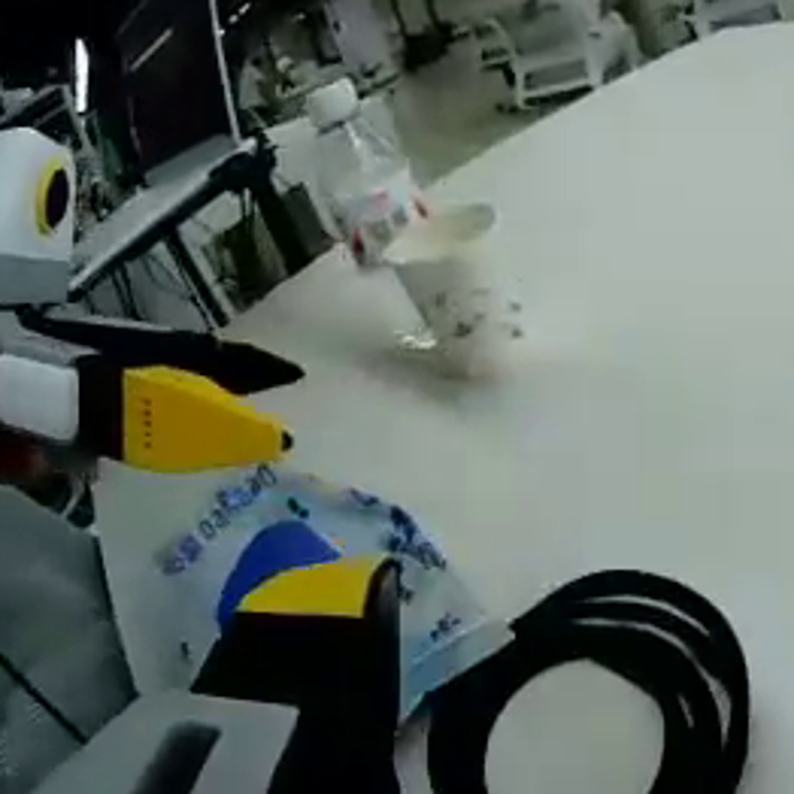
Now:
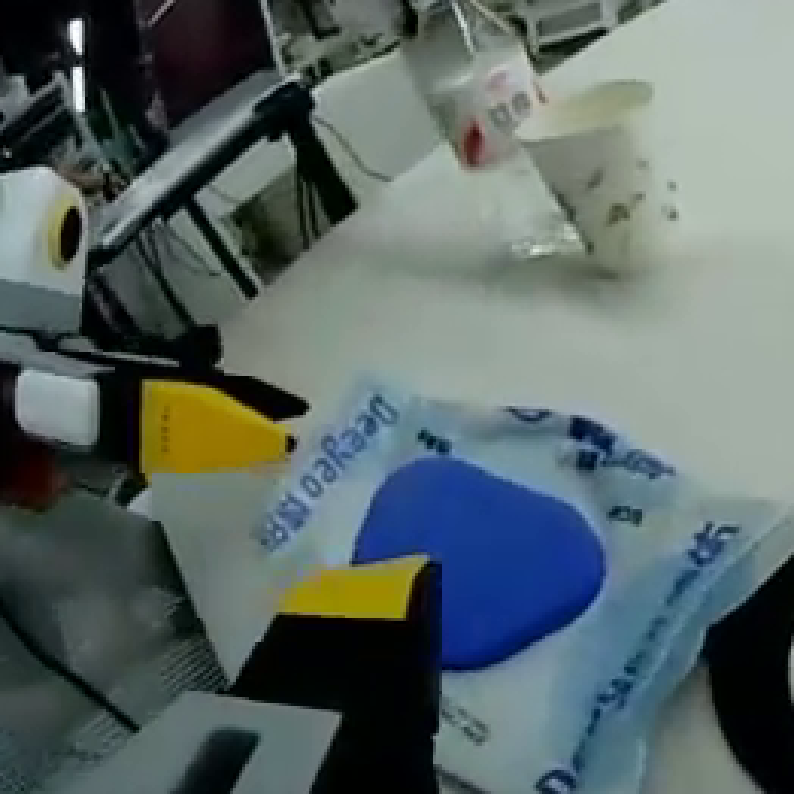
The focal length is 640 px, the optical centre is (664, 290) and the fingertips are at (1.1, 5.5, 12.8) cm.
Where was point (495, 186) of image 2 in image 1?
[379, 286]
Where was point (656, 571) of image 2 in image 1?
[410, 644]
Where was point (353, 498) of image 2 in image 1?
[234, 544]
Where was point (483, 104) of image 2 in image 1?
[366, 219]
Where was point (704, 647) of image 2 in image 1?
[418, 710]
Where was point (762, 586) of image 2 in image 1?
[464, 672]
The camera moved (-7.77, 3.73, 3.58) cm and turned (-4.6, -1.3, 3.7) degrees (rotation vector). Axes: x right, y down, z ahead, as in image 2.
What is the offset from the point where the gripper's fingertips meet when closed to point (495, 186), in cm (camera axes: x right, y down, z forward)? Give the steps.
In image 1: (379, 286)
Lens distortion: too large to triangulate
Estimated depth ≈ 34.2 cm
Right of the camera ≈ -9.3 cm
Down from the camera ≈ -5.8 cm
From the fingertips = (right, down, depth) − fingertips = (-9.3, -5.8, 34.2) − (1.1, 5.5, 12.8) = (-10.4, -11.3, 21.4) cm
If I closed now, would that point be between the fingertips? no
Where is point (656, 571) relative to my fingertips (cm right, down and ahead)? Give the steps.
In image 1: (410, 644)
Lens distortion: too large to triangulate
Estimated depth ≈ 16.8 cm
Right of the camera ≈ -0.2 cm
Down from the camera ≈ 7.9 cm
From the fingertips = (right, down, depth) − fingertips = (-0.2, 7.9, 16.8) − (1.1, 5.5, 12.8) = (-1.3, 2.4, 4.0) cm
If I closed now, would that point be between the fingertips? no
